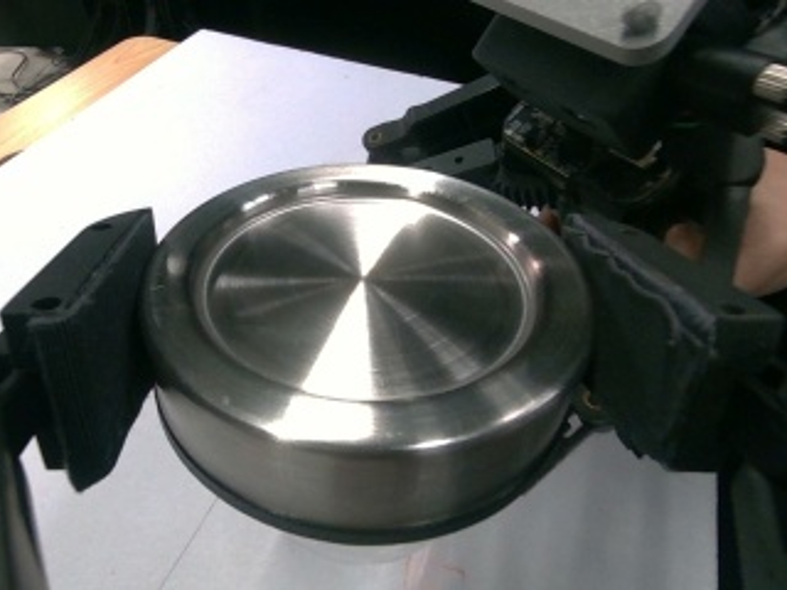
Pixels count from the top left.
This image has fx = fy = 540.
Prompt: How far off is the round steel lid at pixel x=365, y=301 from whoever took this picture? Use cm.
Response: 8.9 cm

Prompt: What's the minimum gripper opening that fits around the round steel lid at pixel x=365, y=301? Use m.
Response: 0.065 m

